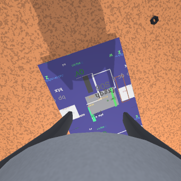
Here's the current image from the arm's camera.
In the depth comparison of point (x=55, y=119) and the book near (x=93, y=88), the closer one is the book near (x=93, y=88).
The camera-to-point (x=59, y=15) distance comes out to 17.9 cm.
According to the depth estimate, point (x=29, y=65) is 19.9 cm from the camera.
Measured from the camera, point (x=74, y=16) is 18.0 cm away.
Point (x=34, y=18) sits 18.0 cm from the camera.
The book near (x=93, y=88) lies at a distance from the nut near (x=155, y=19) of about 18.7 cm.
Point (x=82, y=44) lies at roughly 19.2 cm from the camera.
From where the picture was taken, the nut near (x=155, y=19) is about 18.2 cm away.
